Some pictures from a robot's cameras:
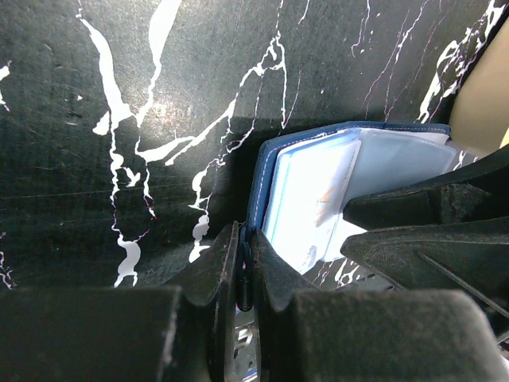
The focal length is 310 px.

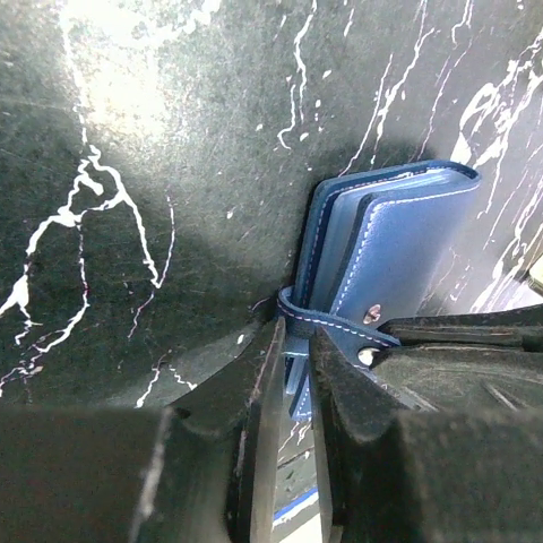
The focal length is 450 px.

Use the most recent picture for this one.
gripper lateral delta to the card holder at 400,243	right 3 cm
